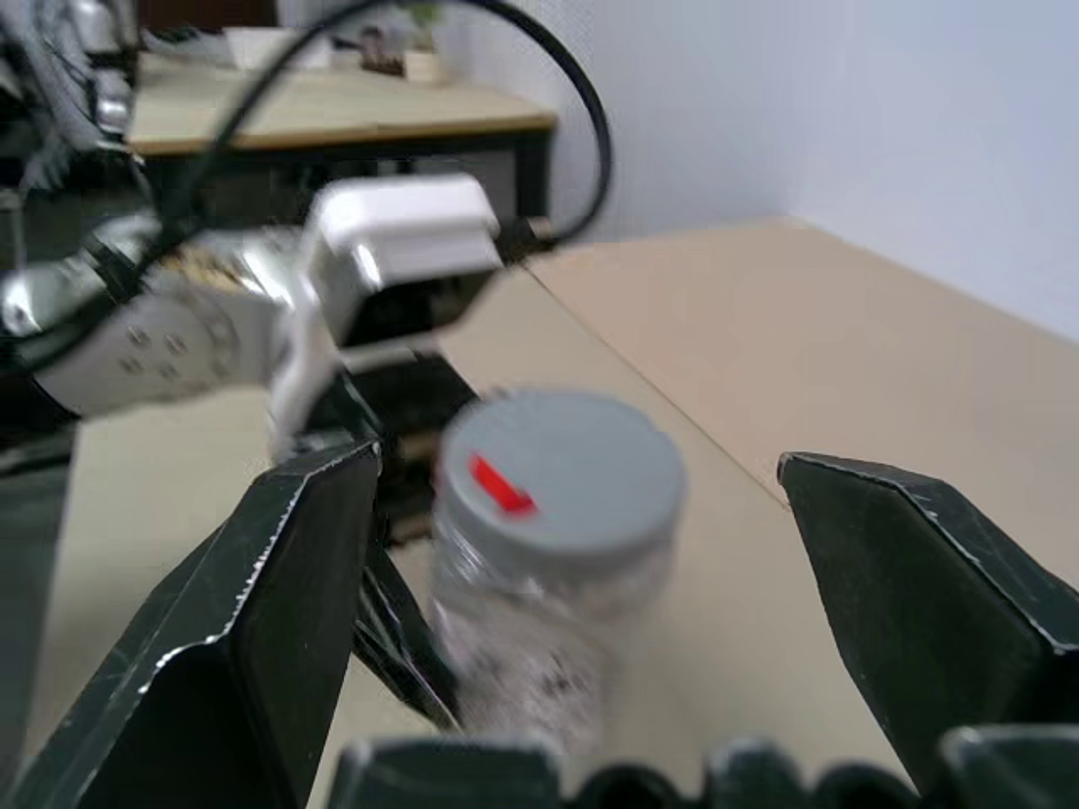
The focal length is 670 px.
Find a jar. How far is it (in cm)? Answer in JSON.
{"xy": [560, 498], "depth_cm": 13.8}
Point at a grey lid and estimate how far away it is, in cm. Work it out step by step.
Position in the image: (601, 476)
Opposite edges: (440, 475), (685, 483)
Size in pixels = sqrt((685 - 440)^2 + (483 - 475)^2) = 245 px
True size: about 5.4 cm
Distance from the camera = focal length * true size / size in pixels = 670 * 5.4 / 245 = 14.8 cm
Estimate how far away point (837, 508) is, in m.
0.087
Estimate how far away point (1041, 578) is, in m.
0.063
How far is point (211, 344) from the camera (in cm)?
24.1
